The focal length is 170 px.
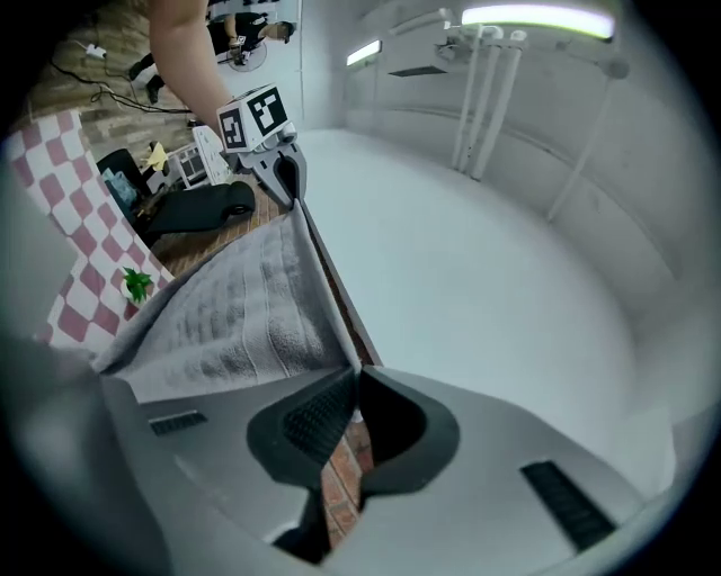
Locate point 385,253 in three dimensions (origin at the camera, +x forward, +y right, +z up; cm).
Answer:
(50.9, 7.4, 9.0)

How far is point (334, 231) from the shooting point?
22.39 inches

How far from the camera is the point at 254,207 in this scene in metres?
0.837

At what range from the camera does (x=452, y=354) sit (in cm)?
32.7

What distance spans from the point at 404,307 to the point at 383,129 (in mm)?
3107

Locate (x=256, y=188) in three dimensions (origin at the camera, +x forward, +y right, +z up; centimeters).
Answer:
(114.6, -85.2, 77.0)

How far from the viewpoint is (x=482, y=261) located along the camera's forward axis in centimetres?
51.7

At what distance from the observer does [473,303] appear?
16.15 inches

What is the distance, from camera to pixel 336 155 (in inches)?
50.03

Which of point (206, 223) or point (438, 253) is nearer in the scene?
point (438, 253)

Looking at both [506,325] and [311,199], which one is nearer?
[506,325]

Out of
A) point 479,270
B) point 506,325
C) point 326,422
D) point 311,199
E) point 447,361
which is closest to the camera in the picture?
point 326,422

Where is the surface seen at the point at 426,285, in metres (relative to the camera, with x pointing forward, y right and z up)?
(0.440, 0.175, -0.006)

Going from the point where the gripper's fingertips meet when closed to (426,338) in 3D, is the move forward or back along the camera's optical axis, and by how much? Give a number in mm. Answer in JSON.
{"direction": "forward", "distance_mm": 244}

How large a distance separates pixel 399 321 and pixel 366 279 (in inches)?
5.45

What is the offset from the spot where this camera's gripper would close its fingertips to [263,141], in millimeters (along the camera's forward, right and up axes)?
(56, -120, 237)

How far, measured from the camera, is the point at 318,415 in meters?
0.067

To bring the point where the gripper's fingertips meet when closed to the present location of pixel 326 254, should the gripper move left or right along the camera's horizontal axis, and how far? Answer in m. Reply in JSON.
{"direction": "left", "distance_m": 0.102}

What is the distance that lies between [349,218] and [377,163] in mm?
869

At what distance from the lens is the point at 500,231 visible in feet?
2.176

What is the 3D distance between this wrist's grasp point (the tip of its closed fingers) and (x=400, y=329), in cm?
27.7

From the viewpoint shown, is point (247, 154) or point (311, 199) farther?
point (311, 199)

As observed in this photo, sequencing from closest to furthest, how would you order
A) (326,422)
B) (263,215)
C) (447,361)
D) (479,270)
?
(326,422), (447,361), (479,270), (263,215)

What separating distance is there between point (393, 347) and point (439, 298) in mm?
183

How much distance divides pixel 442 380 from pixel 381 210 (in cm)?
62.9

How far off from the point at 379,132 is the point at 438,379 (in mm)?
3363

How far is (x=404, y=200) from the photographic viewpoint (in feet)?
2.445
